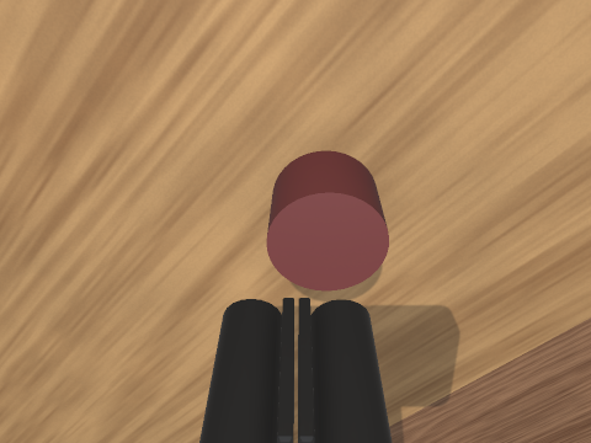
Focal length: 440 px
What is the true 3D distance from the point at (x=59, y=46) to the cylinder at pixel (x=326, y=222)?
(A) 4 in
(B) 3 in
Answer: A
Depth to the cylinder at pixel (x=326, y=222), please.
(A) 3 in
(B) 1 in
(C) 9 in
(D) 5 in
Answer: D
From where this photo was taken, how far away is the point at (x=59, y=46)?
(A) 2 in
(B) 5 in
(C) 1 in
Answer: B
Checking: how far is the point at (x=484, y=42) from my camera right now?
(A) 5 in
(B) 3 in
Answer: A
does the point at (x=202, y=204) exceed 9 in in distance from the camera
(A) No
(B) Yes
Answer: A
Camera-to-point at (x=445, y=25) range?
(A) 5 in
(B) 2 in
Answer: A
